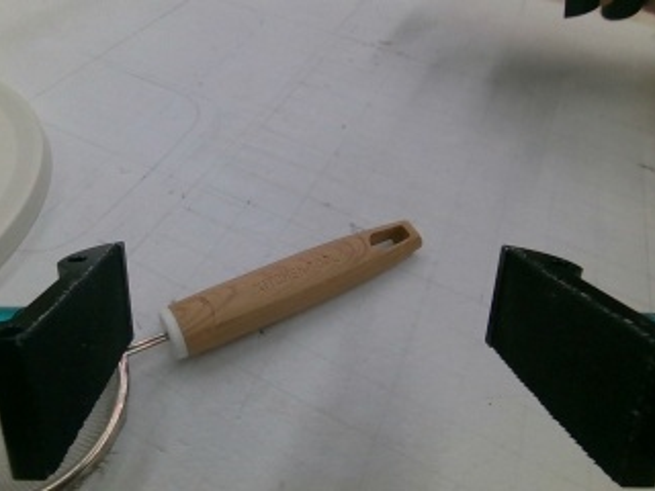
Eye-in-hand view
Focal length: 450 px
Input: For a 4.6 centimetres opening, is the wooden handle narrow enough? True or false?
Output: true
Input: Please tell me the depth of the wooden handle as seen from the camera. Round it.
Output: 17 centimetres
